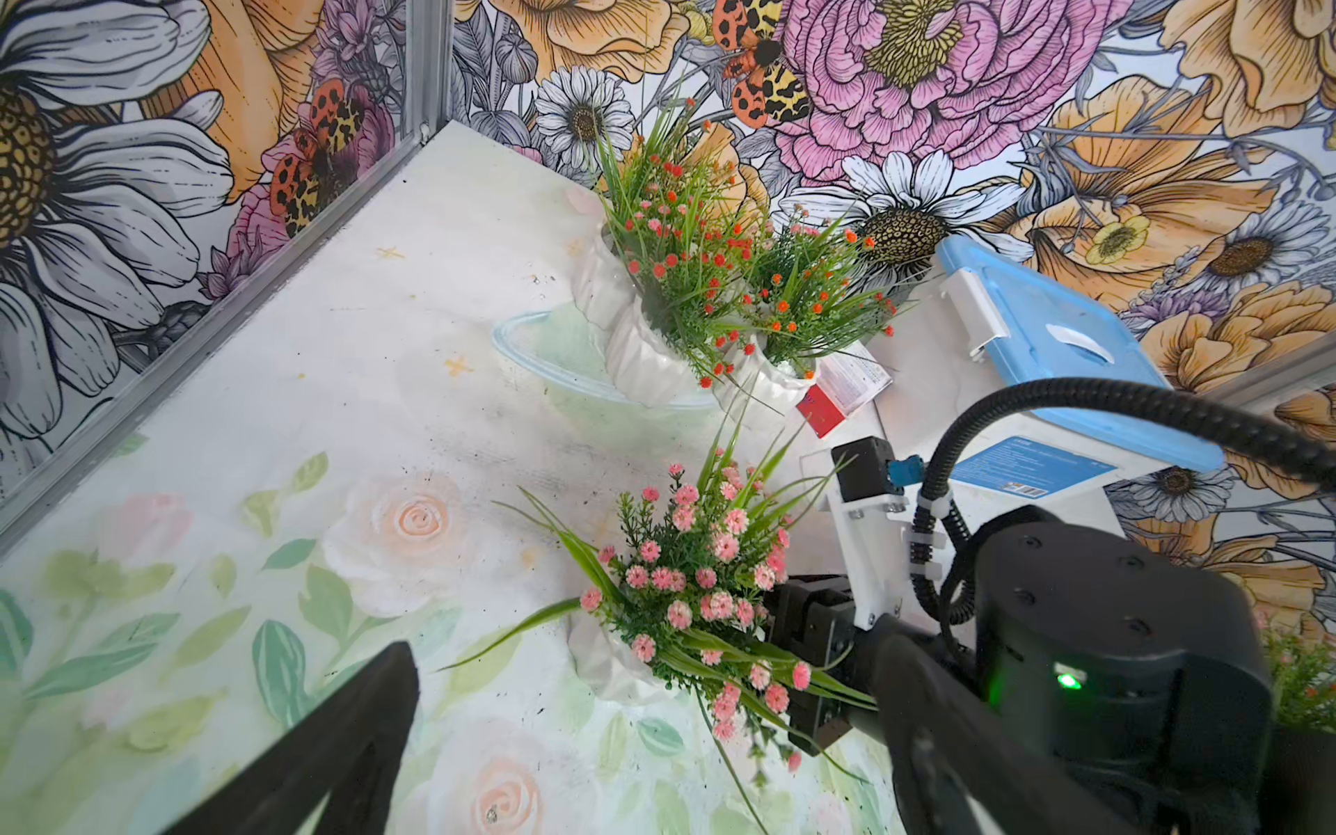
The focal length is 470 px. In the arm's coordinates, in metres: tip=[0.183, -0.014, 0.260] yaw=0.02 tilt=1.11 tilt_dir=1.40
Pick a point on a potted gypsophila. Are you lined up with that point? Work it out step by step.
Potted gypsophila: pixel (679, 586)
Going straight down, the gripper lands at: (503, 724)
Error right in the image ≈ 0.063 m
Error up in the image ≈ 0.052 m
Image right, in the arm's axes = (cos(yaw), sin(yaw)) = (cos(0.02), sin(0.02)) = (1.000, 0.020)
Image up, in the arm's axes = (-sin(yaw), cos(yaw)) = (-0.020, 1.000)
Move = error right * image right + error up * image up = 0.063 * (1.000, 0.020) + 0.052 * (-0.020, 1.000) = (0.062, 0.053) m
Target = tip + move = (0.183, -0.014) + (0.062, 0.053) = (0.245, 0.039) m
Distance to move = sqrt(0.062^2 + 0.053^2) = 0.082 m
Lined up (within 0.02 m)? 0.082 >= 0.02, so no
